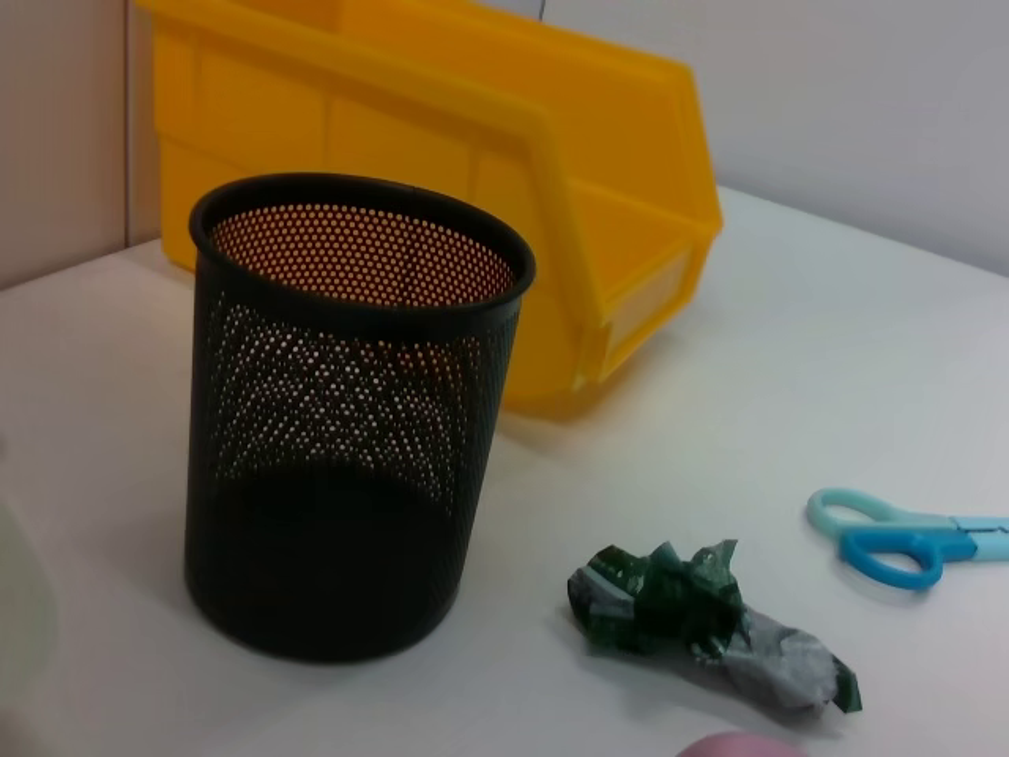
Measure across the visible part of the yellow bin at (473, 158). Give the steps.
True span ~ 23.9 cm
Edge pixels: (152, 105), (703, 269)
Span in the image = sqrt((703 - 152)**2 + (269 - 105)**2) = 575 px
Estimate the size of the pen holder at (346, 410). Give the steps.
True span ~ 13.0 cm
Edge pixels: (356, 662), (363, 179)
Span in the image = sqrt((363 - 356)**2 + (662 - 179)**2) = 483 px
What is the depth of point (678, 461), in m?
0.369
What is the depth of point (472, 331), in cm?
21.2
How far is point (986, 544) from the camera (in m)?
0.345
